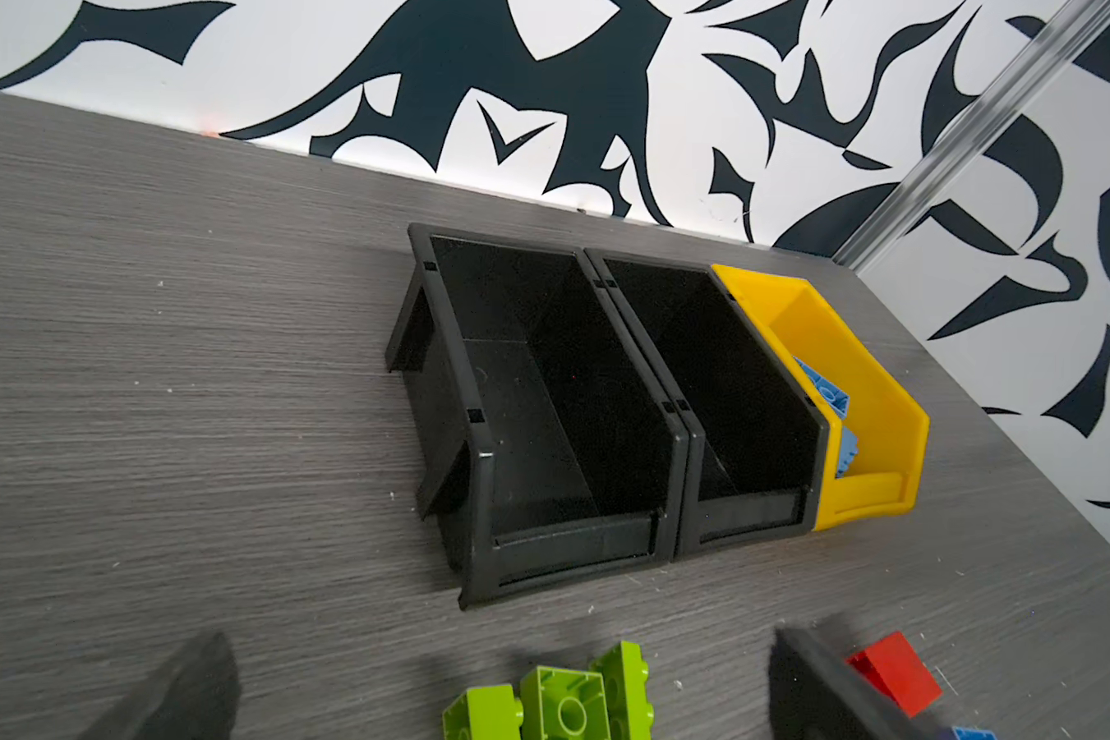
Width of the outer black bin seen at [555, 442] please. (in cm)
Answer: 13.1 centimetres
What depth would a depth sensor at the camera report for the outer black bin seen at [555, 442] in cm?
Answer: 35.1 centimetres
Tell me how far it is between the yellow bin seen at [790, 312] and the outer black bin seen at [555, 442]. (in cm)
Answer: 26.0 centimetres
